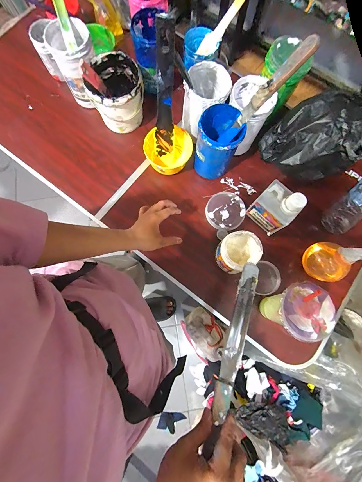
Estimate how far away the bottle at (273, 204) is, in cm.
49.4
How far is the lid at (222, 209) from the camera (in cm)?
55.0
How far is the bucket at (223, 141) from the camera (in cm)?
51.6
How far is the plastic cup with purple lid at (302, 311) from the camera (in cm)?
43.4
